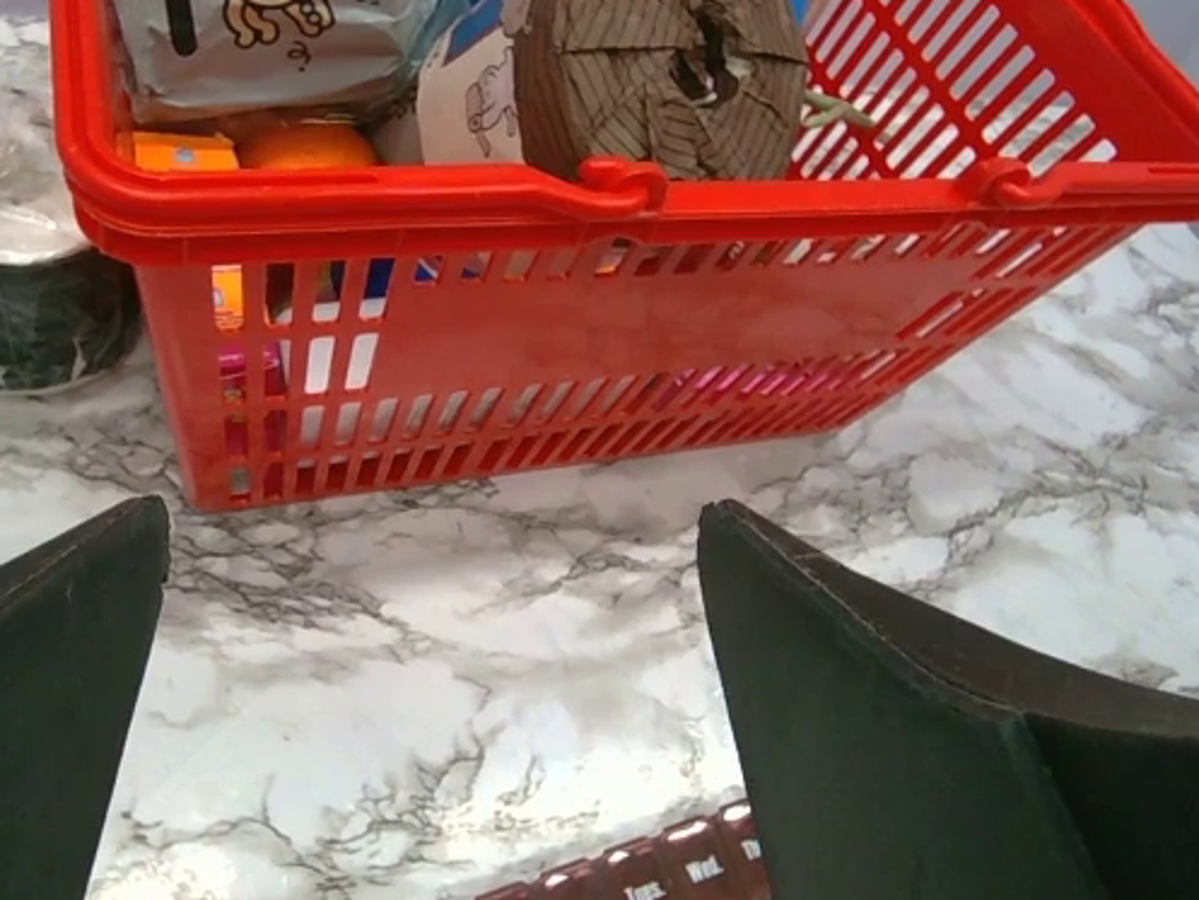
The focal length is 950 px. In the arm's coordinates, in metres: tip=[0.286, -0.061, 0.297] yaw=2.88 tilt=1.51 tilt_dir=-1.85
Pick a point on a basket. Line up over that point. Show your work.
Basket: at (524, 319)
Where the gripper would land: (278, 863)
Offset right in the picture ≈ 0.056 m
Offset up in the picture ≈ 0.150 m
Picture right, in the arm's axes = (cos(yaw), sin(yaw)) = (cos(2.88), sin(2.88)) = (-0.966, 0.259)
Picture up, in the arm's axes = (-sin(yaw), cos(yaw)) = (-0.259, -0.966)
Move = offset right · picture right + offset up · picture up = 0.056 · (-0.966, 0.259) + 0.150 · (-0.259, -0.966) = (-0.093, -0.130) m
New position = tip + move = (0.286, -0.061) + (-0.093, -0.130) = (0.193, -0.191) m
Distance to move = √((-0.093)² + (-0.130)²) = 0.160 m
Lined up already (within 0.02 m)? 0.160 ≥ 0.02, so no
